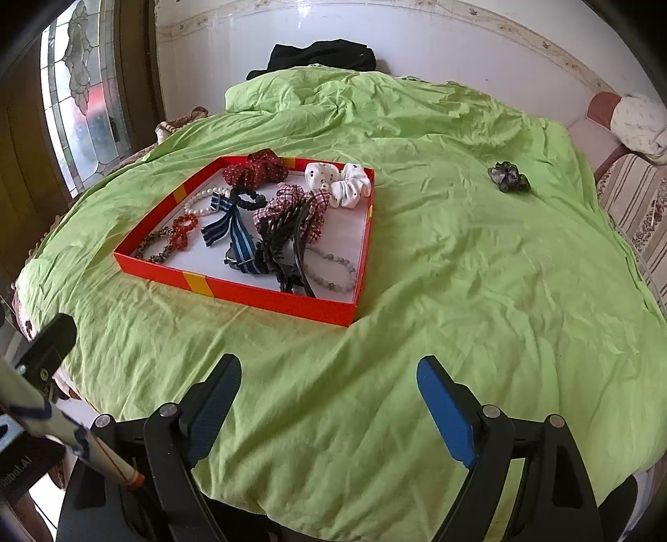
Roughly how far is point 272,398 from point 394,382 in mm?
88

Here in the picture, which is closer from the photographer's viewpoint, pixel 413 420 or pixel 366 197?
pixel 413 420

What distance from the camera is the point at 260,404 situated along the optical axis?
0.506ft

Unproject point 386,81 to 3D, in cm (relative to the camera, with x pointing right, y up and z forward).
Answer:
(14.8, 53.1, 49.1)

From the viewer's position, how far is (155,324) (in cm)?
18.4

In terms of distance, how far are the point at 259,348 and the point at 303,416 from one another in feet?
0.198

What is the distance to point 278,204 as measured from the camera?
0.265m

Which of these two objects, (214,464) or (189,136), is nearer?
(214,464)

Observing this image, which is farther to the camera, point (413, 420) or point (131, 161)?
point (131, 161)

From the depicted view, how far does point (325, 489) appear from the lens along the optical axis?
12.8cm

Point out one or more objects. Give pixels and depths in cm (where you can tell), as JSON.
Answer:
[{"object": "dark scrunchie", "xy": [508, 177], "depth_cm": 41.4}, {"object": "striped chair", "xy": [633, 200]}, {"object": "shallow red tray", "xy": [234, 289], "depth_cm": 19.9}]

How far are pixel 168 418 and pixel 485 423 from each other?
101 millimetres

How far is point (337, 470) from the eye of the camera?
136mm

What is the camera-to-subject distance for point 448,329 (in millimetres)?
202

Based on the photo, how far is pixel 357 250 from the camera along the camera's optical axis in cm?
26.7

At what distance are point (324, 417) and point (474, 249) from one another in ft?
0.875

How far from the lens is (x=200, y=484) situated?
0.394 feet

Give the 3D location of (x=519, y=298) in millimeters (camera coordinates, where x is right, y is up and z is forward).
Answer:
(212, -12, 229)
